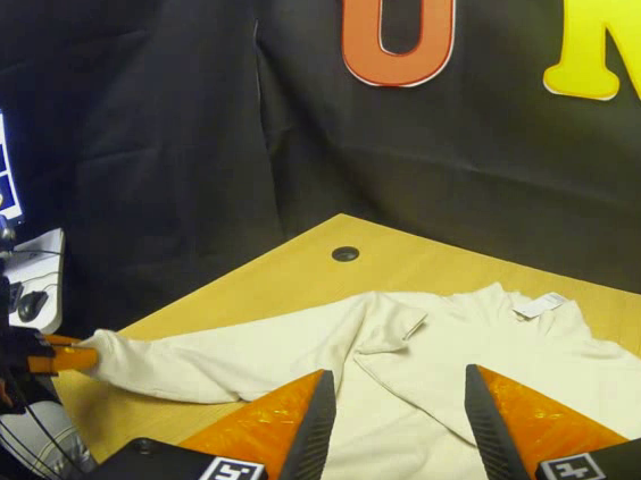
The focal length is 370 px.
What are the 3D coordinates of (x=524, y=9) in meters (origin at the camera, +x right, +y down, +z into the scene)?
(0.305, -0.425, 0.409)

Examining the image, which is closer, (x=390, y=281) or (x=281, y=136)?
(x=390, y=281)

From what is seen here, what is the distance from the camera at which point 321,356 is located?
46.5cm

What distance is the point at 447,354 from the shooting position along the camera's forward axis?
0.444 metres

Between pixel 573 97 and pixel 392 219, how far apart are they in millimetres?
502

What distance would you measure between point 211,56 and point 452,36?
65.7 cm

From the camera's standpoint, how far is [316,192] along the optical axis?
96.5 cm

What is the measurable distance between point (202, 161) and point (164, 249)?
1.033 feet

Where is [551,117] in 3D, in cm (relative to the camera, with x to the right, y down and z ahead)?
(36.0, -22.3, 46.6)

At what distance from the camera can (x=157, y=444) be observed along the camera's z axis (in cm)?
8.2

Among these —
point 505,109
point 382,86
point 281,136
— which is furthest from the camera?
point 281,136

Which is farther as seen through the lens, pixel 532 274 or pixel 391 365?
pixel 532 274

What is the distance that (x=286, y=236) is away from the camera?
3.586 ft

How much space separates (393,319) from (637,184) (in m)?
0.452

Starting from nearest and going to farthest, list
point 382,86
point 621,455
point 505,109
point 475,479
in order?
1. point 621,455
2. point 475,479
3. point 505,109
4. point 382,86

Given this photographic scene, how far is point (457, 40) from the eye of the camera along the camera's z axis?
53.2cm

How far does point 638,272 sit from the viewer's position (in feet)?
1.488

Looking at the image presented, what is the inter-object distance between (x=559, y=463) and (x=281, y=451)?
0.077 metres

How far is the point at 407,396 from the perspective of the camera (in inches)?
15.08

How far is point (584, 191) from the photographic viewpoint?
1.558 feet

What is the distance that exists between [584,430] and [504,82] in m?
0.608

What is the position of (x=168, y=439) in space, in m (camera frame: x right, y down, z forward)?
(-0.199, 0.270, 0.354)

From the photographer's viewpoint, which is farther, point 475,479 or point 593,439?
point 475,479
